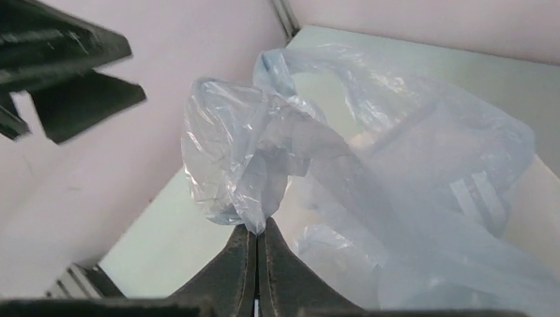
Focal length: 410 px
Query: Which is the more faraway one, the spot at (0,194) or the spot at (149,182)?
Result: The spot at (149,182)
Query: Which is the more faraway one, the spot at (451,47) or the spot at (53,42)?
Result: The spot at (451,47)
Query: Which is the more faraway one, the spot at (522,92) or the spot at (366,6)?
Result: The spot at (366,6)
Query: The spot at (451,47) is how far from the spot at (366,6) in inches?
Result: About 7.1 in
